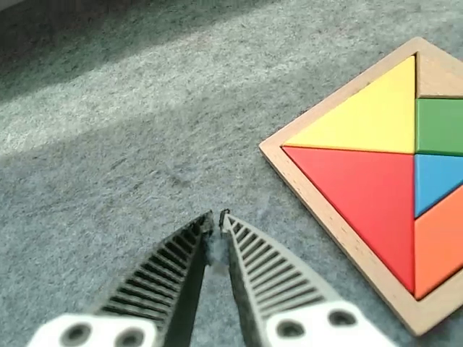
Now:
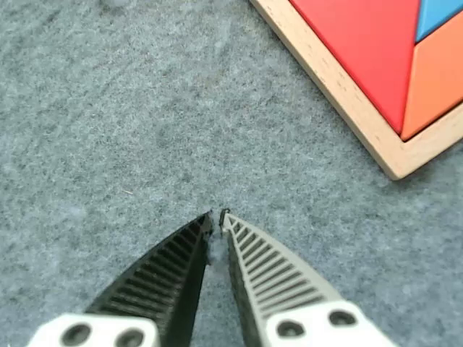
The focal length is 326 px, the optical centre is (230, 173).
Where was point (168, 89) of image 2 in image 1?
hidden
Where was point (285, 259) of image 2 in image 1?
on the gripper
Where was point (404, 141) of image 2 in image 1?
[417, 300]
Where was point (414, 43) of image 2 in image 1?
[414, 219]
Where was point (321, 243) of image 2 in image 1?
out of view
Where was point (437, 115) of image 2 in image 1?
[443, 278]
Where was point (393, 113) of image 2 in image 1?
[405, 274]
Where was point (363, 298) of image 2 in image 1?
out of view
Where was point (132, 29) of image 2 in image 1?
[194, 197]
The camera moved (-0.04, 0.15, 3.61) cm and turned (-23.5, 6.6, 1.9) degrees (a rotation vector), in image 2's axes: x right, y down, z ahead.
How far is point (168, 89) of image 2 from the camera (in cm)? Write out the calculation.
In image 1: hidden, so can't triangulate
Estimated depth ≈ 14.4 cm
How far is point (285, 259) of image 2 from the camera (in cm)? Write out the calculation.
In image 1: it moves with the camera, so can't triangulate
Estimated depth ≈ 9.7 cm
